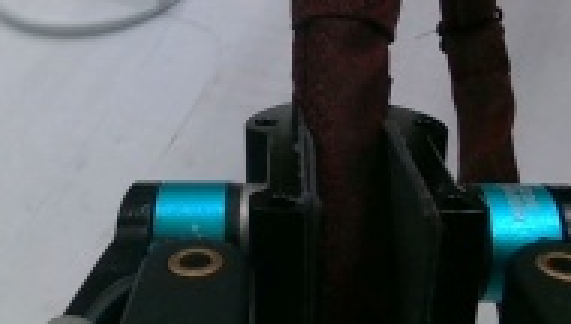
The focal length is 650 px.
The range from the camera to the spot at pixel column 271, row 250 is 0.080 metres.
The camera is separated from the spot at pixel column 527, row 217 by 0.078 metres.
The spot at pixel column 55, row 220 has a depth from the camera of 0.276 metres.
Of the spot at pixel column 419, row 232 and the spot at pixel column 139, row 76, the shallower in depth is the spot at pixel column 419, row 232.
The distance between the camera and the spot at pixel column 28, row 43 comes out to 0.337 metres.
